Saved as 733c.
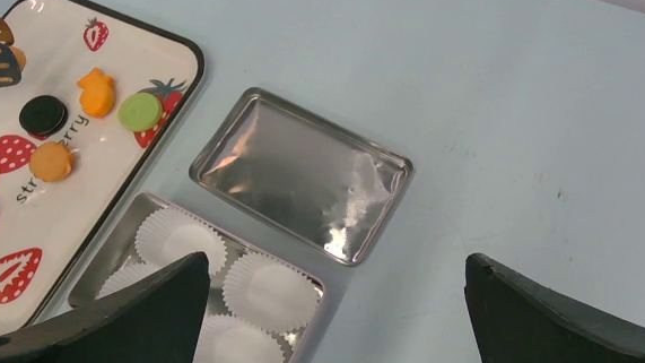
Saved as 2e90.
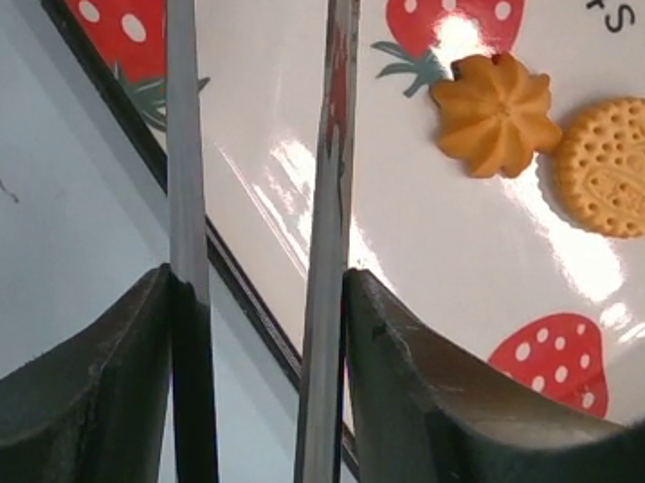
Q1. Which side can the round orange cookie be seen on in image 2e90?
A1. right

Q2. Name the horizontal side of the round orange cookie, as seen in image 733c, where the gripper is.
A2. right

